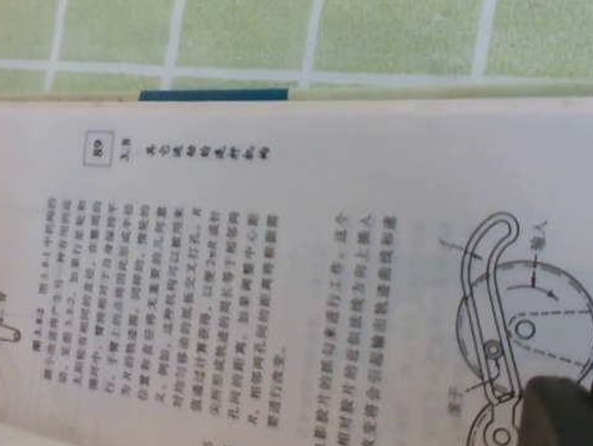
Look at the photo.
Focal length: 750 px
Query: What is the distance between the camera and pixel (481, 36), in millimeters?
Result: About 181 millimeters
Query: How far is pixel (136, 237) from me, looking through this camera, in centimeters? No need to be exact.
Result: About 19 centimeters
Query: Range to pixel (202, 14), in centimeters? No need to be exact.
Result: About 22 centimeters
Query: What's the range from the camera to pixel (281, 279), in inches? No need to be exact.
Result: About 7 inches
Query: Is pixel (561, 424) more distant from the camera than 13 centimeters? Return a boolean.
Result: False
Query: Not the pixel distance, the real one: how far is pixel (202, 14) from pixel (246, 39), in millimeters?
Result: About 19 millimeters
